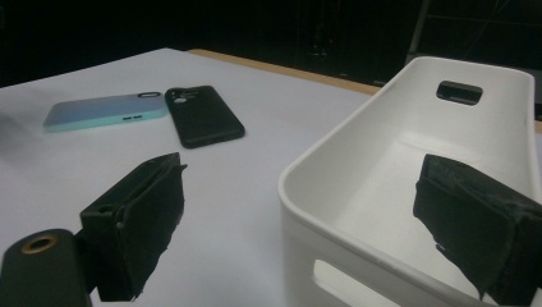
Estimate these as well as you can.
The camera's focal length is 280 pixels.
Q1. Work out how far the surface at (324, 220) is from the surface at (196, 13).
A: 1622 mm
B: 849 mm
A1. A: 1622 mm

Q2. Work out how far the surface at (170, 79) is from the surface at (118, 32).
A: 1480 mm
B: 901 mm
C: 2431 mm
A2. B: 901 mm

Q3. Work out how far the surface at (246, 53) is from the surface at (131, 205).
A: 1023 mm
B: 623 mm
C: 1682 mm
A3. C: 1682 mm

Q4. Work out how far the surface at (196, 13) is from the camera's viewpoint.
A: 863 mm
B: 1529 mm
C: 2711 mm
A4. B: 1529 mm

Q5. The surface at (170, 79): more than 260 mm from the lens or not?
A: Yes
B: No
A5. A: Yes

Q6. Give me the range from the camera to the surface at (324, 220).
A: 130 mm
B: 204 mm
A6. B: 204 mm

